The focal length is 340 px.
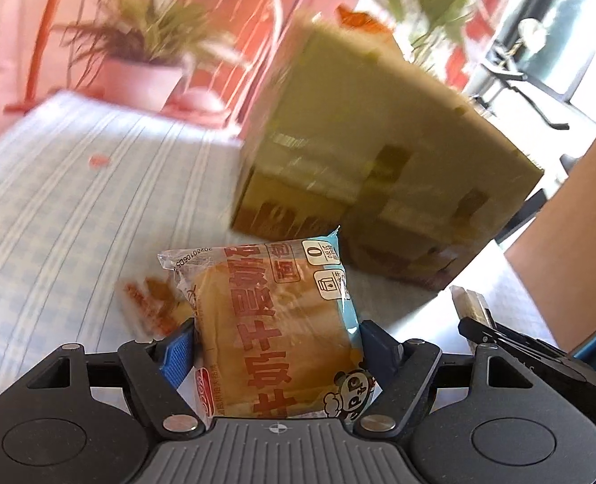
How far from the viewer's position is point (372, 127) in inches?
10.45

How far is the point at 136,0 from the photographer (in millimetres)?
372

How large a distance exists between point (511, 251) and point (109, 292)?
0.811 m

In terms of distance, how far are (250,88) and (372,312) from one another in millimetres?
458

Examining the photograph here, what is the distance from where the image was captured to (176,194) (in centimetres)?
34.7

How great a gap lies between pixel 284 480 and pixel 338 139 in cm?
26.3

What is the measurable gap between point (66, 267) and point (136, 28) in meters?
0.409

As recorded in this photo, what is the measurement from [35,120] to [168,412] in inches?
18.63

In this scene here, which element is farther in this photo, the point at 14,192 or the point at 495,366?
the point at 14,192

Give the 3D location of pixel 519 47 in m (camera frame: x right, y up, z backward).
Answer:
(1.292, 1.113, -1.377)

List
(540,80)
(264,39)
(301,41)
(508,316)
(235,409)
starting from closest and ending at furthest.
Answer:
1. (235,409)
2. (301,41)
3. (508,316)
4. (264,39)
5. (540,80)

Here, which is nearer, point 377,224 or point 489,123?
point 489,123

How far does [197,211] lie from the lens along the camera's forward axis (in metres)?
0.341

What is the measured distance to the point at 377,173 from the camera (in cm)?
29.4

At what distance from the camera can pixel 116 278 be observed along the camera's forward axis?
24.3cm

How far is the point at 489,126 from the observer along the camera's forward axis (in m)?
0.259

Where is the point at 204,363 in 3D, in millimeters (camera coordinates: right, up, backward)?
(-36, -48, -122)

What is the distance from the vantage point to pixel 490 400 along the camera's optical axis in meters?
0.062

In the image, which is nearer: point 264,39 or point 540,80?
point 264,39

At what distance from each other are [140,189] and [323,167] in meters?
0.194

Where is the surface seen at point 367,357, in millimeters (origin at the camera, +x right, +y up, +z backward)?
(29, -47, -130)

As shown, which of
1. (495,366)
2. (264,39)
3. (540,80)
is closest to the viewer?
(495,366)

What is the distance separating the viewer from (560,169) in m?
0.861
